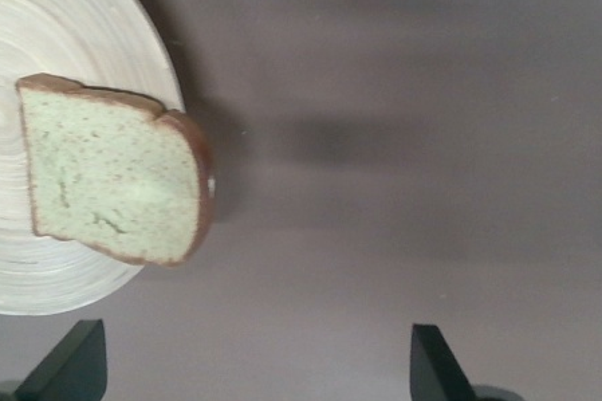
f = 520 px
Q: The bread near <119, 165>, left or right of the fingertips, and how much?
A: 106 mm left
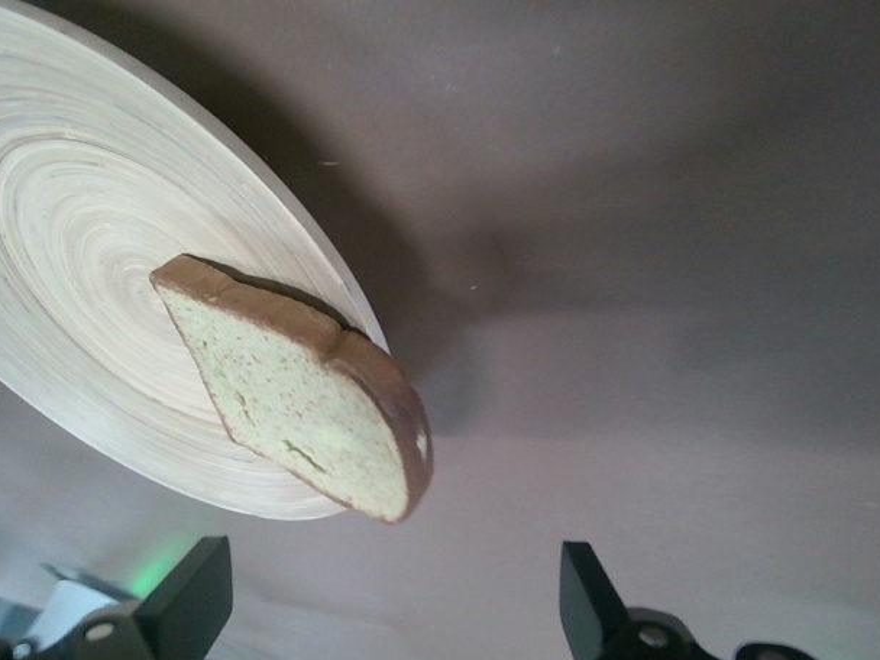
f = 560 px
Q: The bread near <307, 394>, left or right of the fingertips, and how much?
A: 43 mm left
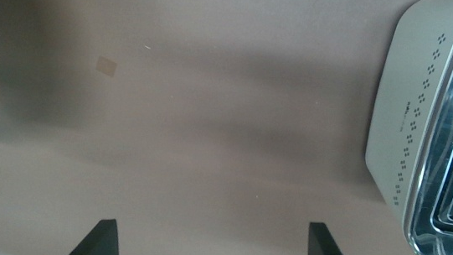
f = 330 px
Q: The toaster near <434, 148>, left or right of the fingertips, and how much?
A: 175 mm right
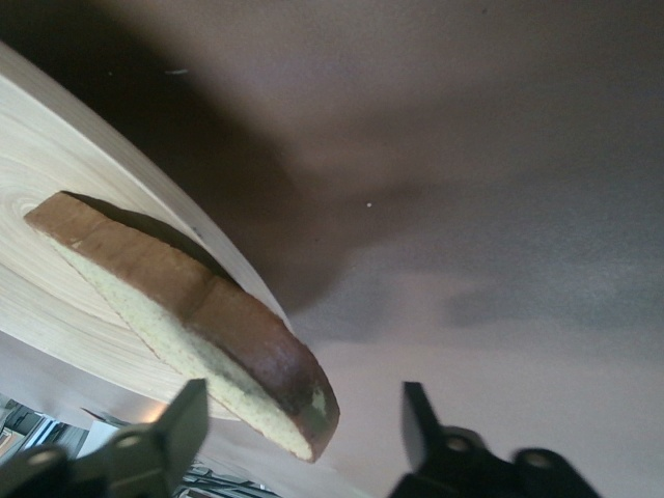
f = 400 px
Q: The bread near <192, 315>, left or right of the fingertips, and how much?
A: 34 mm left
